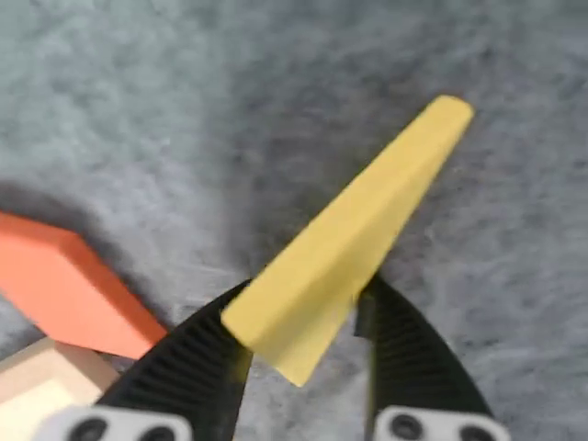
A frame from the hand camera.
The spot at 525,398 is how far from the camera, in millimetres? 135
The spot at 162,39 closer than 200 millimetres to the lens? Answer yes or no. yes
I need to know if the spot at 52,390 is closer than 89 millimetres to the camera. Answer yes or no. no
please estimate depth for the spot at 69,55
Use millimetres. 91
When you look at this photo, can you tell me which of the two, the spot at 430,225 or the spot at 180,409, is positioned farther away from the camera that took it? spot at 430,225
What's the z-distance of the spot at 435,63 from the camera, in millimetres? 87
